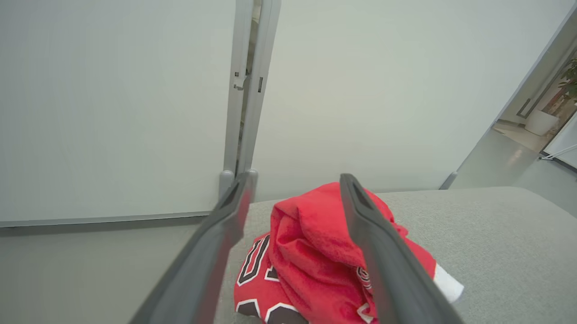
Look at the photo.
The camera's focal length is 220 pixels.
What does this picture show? A crumpled red cloth with black and white markings lies on a grey surface between two dark gripper fingers, with pale panels behind it.
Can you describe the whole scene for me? Two dark, blurry gripper fingers reach in from the bottom towards a bunched-up red cloth with black and white markings on a speckled grey surface. Behind it stand large pale panels with metal edges. At the far right, past the panels, there is a shiny floor and a plant in a pale pot.
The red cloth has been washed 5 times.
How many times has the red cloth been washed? 5 times
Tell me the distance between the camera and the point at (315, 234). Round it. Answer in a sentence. The depth is 0.18 metres.
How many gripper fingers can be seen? There are two gripper fingers.
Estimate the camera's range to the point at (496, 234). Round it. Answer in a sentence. Its depth is about 0.44 metres.
